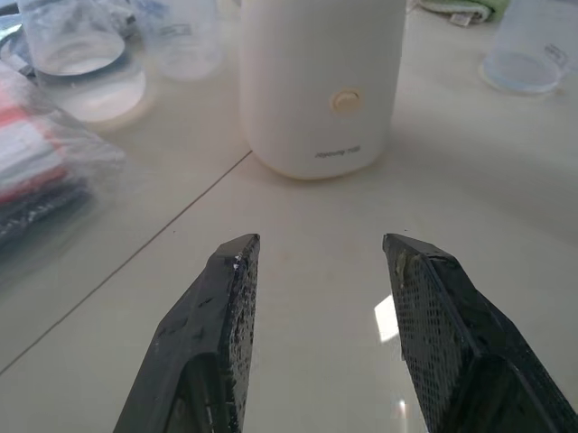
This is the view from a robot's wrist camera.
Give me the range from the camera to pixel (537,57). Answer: About 397 millimeters.
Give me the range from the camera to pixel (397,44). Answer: About 250 millimeters.
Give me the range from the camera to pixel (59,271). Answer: About 266 millimeters.
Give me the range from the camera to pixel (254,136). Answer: About 302 millimeters.
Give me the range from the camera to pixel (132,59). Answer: About 376 millimeters.
